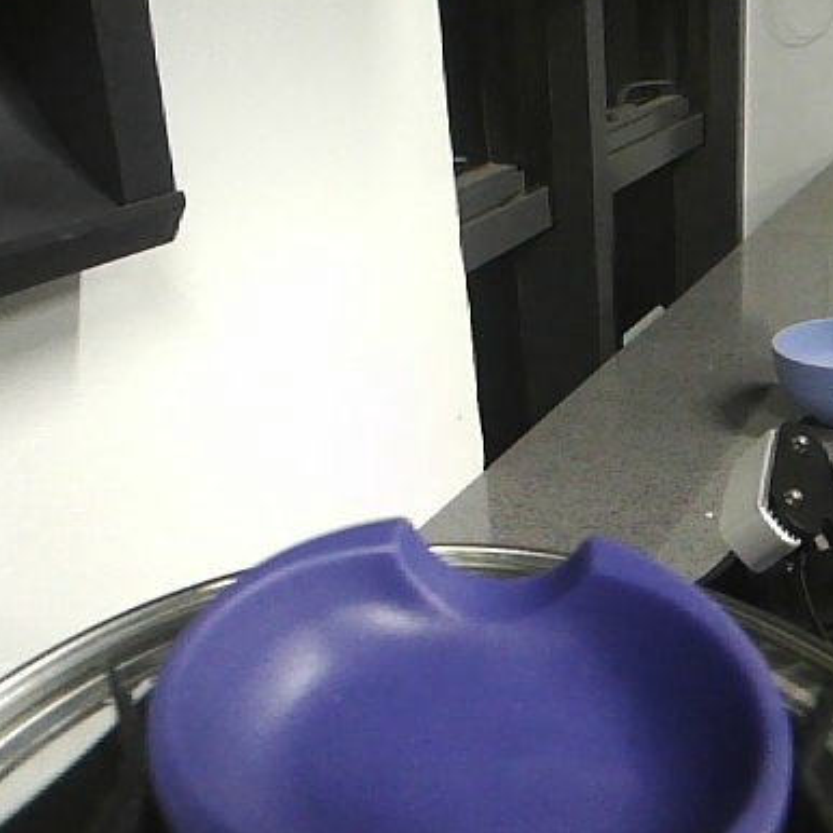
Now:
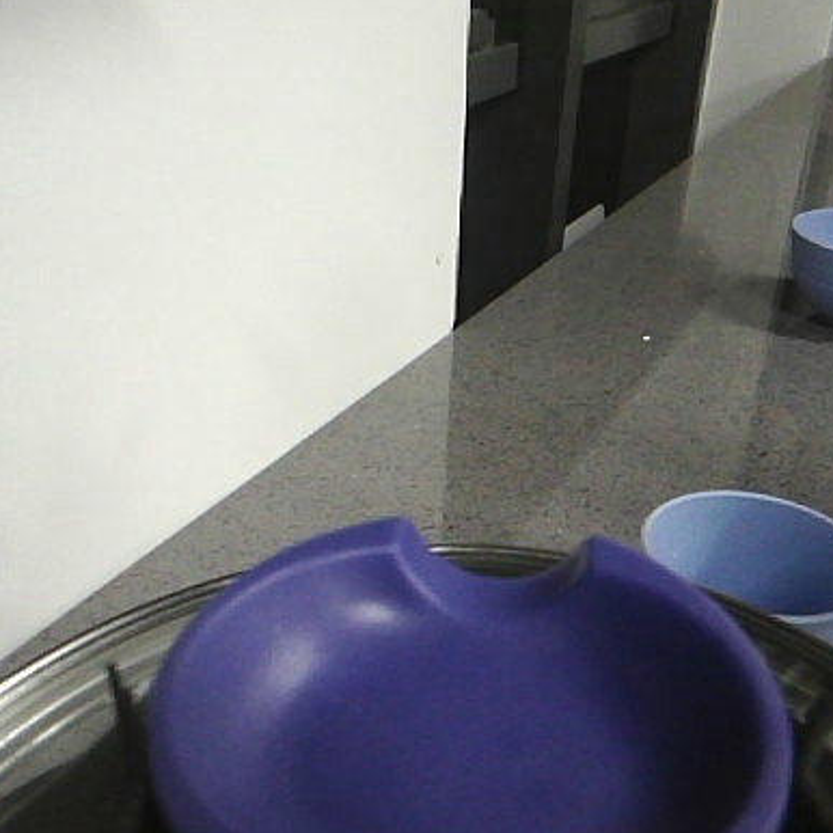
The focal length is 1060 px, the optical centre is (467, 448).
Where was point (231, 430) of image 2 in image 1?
hidden
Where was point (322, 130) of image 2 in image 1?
[339, 343]
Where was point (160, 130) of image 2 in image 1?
[207, 378]
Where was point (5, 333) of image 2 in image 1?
[106, 547]
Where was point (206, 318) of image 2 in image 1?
[259, 505]
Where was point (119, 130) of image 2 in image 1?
[176, 386]
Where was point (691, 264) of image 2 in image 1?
[699, 380]
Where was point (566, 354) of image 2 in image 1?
[579, 482]
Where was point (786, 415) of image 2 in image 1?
hidden
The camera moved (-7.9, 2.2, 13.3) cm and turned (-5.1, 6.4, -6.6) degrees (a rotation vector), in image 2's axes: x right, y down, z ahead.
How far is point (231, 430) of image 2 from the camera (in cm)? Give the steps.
In image 1: hidden, so can't triangulate
Depth ≈ 59.0 cm
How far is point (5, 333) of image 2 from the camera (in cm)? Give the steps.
In image 1: (106, 547)
Lens distortion: small
Without the rotation = (106, 547) rotated by (5.1, -6.4, 6.6) degrees = (-35, 404)
Parallax in y = 404 - 333 = 71 px
Pixels from centre = 404 - 448 = -44 px
Depth = (focal length × move down - pixels from centre × move ahead) / parallax = (1060 × 2.2 - (-44) × 13.3) / 71 = (2332 - (-585.2)) / 71 = 2917.2 / 71 = 41.1 cm
